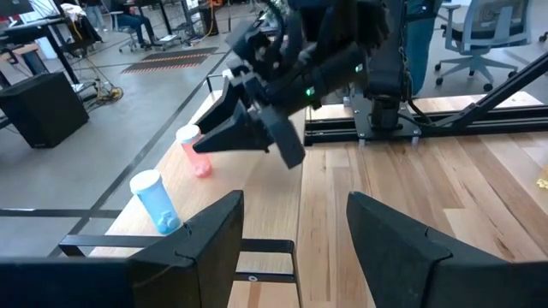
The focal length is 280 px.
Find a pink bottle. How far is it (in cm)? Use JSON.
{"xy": [189, 135], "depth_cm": 30.8}
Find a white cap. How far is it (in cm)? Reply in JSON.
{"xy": [147, 178], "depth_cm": 24.6}
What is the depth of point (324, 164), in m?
0.554
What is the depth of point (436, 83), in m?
2.628
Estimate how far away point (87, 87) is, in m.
3.672
